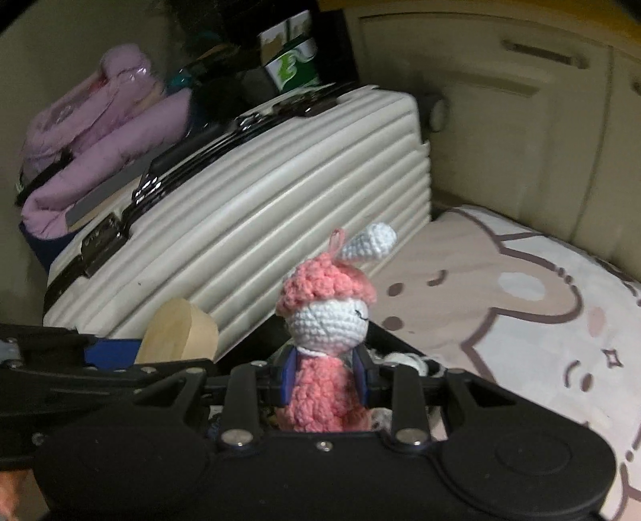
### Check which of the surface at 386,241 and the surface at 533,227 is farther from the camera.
surface at 533,227

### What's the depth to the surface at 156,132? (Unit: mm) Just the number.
446

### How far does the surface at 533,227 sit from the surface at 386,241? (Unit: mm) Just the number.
374

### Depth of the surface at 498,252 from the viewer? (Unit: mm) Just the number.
349

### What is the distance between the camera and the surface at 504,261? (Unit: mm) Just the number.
338

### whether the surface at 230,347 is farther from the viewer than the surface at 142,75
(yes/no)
No

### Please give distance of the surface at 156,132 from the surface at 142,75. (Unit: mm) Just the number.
159

